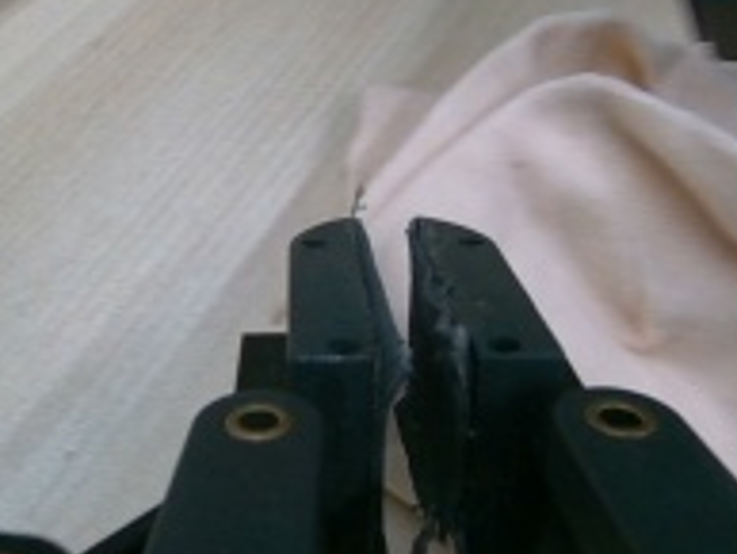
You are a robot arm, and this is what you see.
Operator: Tell me which of the spot at column 158, row 231 and the spot at column 353, row 483 is more distant from the lens.
Robot: spot at column 158, row 231
Operator: How far into the scene is the spot at column 280, row 254, counting from the camera, in cm? Roughly is fine.
Robot: 15
Operator: Depth to the spot at column 219, row 391, please. In cm, please. Roughly is fine.
Robot: 13
Operator: Tell me the distance from the viewpoint to the spot at column 78, row 204. In cm, please. Roughly is fine.
Robot: 14
Operator: Let me know the depth of the spot at column 651, row 212. In cm, please. Roughly is fine.
Robot: 12
Operator: How far back from the lens is the spot at column 101, row 9, in cm? Roughly is fine.
Robot: 16
